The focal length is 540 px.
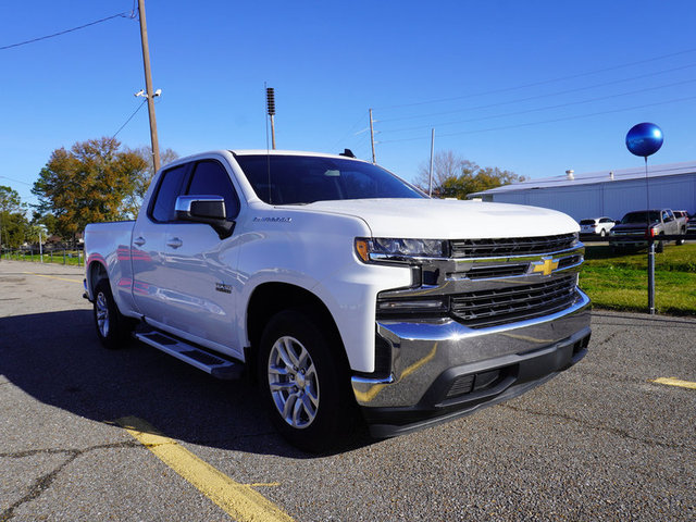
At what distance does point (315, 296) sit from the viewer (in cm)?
301

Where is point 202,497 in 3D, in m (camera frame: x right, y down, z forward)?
(-0.73, 1.18, 2.69)

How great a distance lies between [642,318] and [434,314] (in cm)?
536

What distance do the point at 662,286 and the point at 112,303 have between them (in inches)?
381

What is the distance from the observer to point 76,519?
2508mm

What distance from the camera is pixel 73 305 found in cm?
1039

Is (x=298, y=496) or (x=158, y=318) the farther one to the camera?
(x=158, y=318)

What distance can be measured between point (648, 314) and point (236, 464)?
6.19 meters

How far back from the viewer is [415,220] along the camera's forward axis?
2820 mm

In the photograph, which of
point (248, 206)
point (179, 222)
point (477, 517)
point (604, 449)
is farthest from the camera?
point (179, 222)

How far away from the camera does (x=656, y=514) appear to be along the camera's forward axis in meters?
2.38

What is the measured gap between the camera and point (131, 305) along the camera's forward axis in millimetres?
5496

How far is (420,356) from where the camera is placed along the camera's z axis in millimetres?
2645

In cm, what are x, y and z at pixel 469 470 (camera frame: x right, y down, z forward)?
(65, 112, 288)

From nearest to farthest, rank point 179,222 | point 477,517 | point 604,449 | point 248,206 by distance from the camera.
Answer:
point 477,517 → point 604,449 → point 248,206 → point 179,222

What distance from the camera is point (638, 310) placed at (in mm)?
7371

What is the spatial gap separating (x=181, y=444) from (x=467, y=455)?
176 centimetres

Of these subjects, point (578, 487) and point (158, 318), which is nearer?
point (578, 487)

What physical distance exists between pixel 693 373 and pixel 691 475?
2031mm

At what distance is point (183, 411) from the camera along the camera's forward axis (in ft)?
13.0

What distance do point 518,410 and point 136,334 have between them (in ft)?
11.2

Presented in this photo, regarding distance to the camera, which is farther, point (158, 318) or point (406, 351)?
point (158, 318)

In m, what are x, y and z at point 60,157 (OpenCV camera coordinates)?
(-25.46, -9.19, 47.47)
